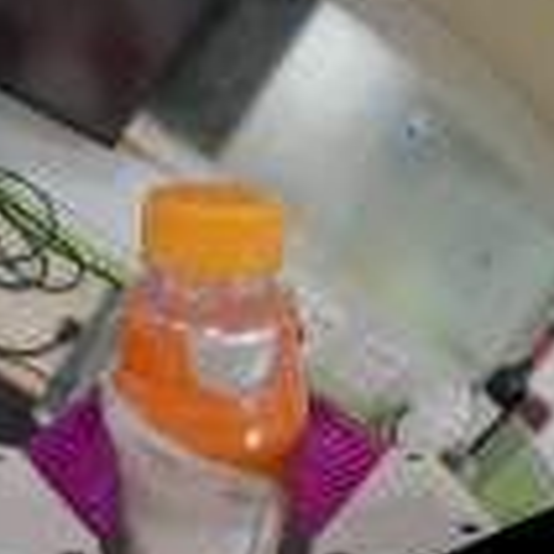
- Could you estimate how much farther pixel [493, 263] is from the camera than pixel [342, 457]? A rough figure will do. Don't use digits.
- Eighteen inches
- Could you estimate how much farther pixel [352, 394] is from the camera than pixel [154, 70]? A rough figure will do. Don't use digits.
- Nine inches
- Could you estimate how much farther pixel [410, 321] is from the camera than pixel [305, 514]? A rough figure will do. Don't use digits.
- Twenty inches
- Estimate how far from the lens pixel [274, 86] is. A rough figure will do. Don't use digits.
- Eighteen inches
